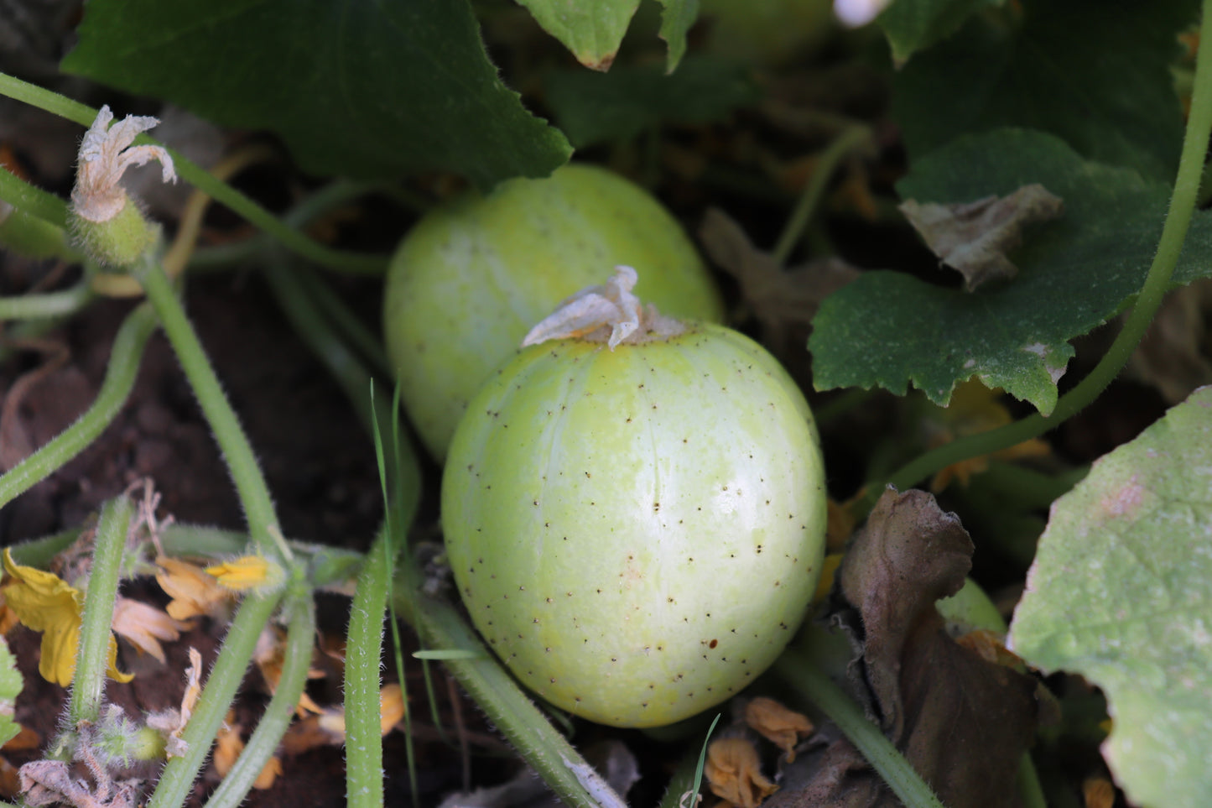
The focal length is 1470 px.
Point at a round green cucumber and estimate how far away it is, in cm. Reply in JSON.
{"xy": [637, 519], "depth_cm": 26.1}
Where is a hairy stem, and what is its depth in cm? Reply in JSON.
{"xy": [215, 413], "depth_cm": 29.8}
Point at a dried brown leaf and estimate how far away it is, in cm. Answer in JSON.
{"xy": [982, 231], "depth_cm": 30.4}
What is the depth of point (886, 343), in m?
0.285
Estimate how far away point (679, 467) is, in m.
0.263
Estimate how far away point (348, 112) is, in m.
0.328
